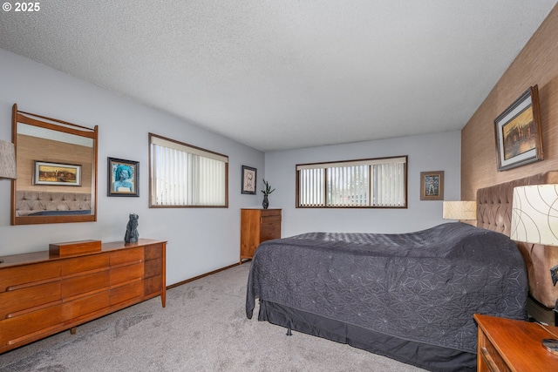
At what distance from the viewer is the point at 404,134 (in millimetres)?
4773

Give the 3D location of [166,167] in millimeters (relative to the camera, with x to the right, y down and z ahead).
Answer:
(-1676, -274, 3828)

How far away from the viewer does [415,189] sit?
15.7ft

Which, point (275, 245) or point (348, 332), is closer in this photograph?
point (348, 332)

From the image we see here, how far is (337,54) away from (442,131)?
3.41m

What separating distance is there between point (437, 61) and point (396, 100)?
0.91 metres

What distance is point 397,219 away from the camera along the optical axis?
4895mm

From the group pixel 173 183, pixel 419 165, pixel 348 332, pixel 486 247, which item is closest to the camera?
pixel 486 247

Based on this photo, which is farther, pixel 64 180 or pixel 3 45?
pixel 64 180

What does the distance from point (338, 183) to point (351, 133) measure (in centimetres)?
120

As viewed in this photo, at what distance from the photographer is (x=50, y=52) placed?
2.25 metres

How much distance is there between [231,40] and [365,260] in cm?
207

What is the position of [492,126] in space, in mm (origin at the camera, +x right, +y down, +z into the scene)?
(2409, -670, 2891)

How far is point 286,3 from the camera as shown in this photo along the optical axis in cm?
164

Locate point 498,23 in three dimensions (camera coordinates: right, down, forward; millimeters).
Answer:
(1567, -1159, 1828)

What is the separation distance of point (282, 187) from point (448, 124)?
11.5 ft

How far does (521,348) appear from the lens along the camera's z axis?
105 cm

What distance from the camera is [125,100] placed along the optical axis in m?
3.24

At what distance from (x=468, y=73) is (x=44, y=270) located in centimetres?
420

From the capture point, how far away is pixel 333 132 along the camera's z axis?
4695mm

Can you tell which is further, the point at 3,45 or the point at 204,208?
the point at 204,208

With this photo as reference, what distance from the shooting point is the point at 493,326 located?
1249 millimetres

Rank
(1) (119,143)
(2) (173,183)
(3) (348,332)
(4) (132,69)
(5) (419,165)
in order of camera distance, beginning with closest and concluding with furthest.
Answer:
(3) (348,332) < (4) (132,69) < (1) (119,143) < (2) (173,183) < (5) (419,165)
